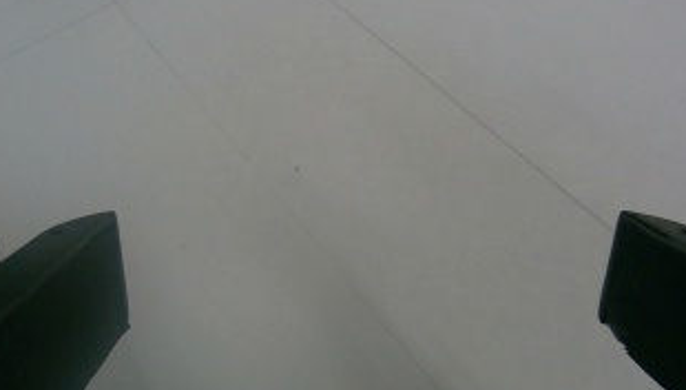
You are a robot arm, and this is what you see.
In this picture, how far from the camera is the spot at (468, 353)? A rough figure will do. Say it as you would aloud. seventeen centimetres
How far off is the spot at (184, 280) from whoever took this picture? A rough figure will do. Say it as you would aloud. nineteen centimetres
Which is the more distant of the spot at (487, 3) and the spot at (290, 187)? the spot at (487, 3)
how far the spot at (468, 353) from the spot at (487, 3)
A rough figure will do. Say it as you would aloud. eighteen centimetres
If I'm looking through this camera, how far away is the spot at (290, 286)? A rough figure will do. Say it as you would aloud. eighteen centimetres
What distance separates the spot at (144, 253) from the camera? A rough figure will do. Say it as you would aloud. nineteen centimetres
